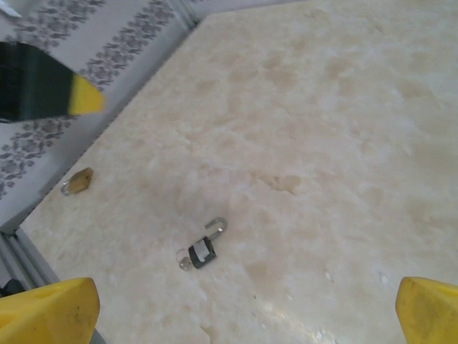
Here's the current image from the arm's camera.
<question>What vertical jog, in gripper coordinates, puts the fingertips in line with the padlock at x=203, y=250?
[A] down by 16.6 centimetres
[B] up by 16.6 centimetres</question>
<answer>[A]</answer>
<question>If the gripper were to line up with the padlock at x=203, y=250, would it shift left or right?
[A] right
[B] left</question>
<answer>[B]</answer>
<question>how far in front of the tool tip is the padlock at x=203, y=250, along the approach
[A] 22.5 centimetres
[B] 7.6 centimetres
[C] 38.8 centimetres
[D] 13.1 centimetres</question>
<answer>[A]</answer>
